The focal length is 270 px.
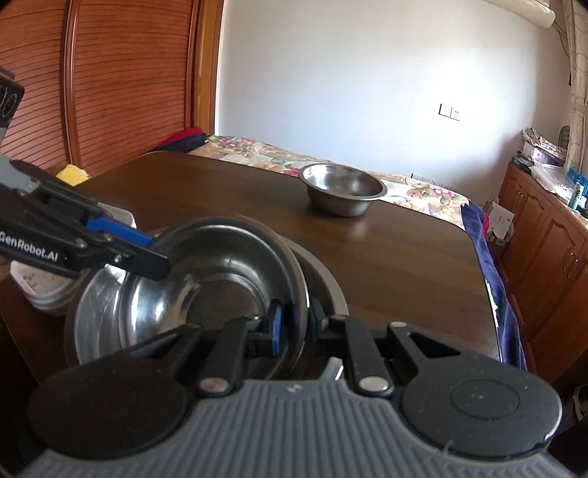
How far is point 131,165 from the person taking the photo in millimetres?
476

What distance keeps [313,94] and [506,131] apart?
5.024 feet

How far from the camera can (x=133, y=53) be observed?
760 mm

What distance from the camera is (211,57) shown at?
5.980ft

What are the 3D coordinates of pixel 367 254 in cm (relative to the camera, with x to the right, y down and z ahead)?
(8.1, 1.4, 30.6)

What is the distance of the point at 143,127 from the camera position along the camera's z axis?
1001 mm

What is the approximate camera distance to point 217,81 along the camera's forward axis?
2.034 metres

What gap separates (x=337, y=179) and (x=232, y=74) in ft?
7.076

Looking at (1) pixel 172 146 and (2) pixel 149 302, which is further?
(1) pixel 172 146

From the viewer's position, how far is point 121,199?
1.150 feet

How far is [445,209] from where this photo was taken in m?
1.071

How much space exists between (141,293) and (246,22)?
2436mm

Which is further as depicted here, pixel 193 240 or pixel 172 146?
pixel 172 146

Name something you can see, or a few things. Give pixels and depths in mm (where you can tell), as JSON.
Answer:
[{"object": "white dish", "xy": [40, 291]}, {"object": "larger steel basin", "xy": [92, 305]}, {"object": "worktop", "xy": [386, 268], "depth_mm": 288}]

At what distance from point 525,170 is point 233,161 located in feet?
6.163

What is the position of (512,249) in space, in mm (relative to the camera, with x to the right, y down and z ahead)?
(1389, 44, 1350)

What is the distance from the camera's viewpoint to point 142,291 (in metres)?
0.153

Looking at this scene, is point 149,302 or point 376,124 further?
point 376,124
